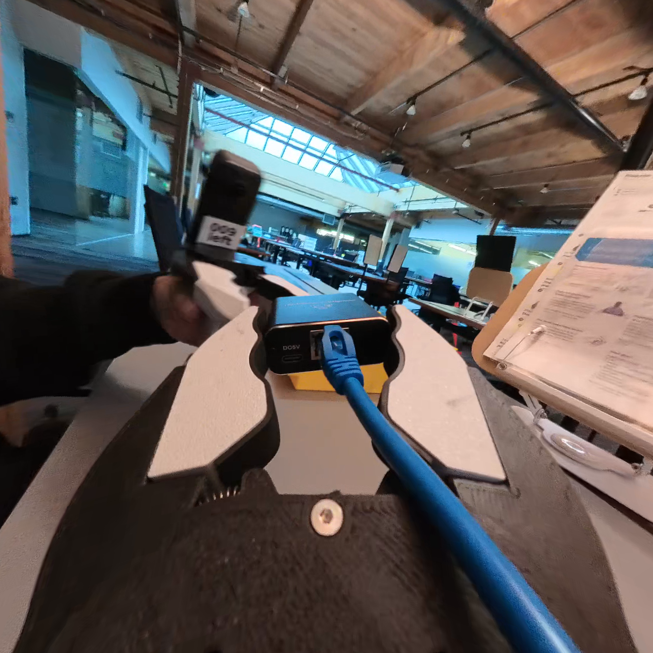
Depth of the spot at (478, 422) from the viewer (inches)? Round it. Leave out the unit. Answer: 3
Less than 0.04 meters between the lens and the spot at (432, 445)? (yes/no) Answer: No
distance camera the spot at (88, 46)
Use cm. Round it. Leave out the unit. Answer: 371
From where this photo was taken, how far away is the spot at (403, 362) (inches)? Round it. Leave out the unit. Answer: 4
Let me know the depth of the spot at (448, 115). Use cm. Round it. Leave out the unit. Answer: 425
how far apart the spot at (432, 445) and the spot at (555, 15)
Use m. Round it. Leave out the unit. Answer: 4.21
